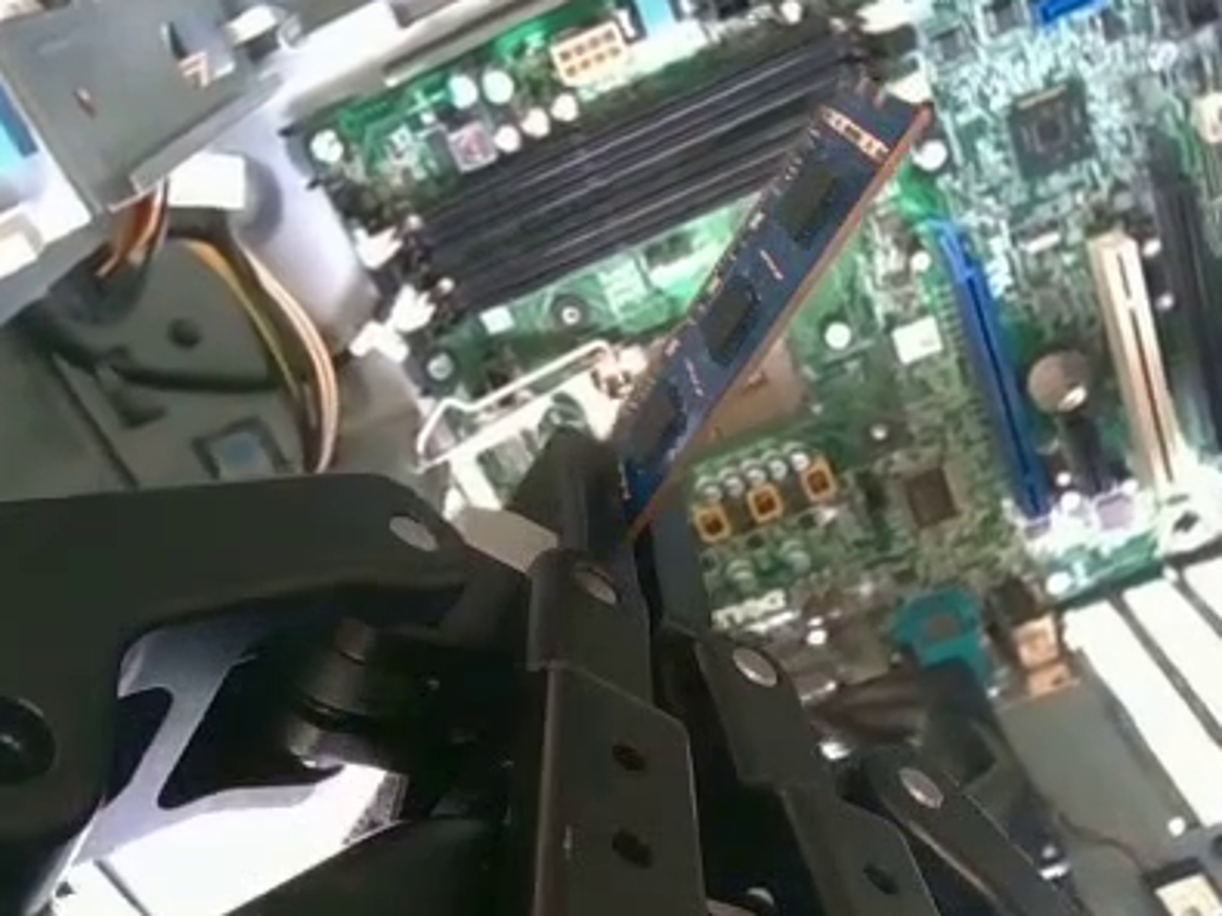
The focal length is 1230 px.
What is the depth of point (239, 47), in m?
0.331
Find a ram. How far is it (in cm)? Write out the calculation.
Position in the image: (765, 317)
Endpoints: (622, 472), (890, 97)
Size in the image = √((890 - 622)² + (472 - 97)²) = 461 px
Actual size ≈ 5.2 cm
Distance = focal length × actual size / size in the image = 1230 × 5.2 / 461 = 13.9 cm
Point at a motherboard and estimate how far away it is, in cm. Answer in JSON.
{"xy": [1028, 177], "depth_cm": 35.4}
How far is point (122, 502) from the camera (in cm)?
9.3
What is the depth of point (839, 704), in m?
0.382
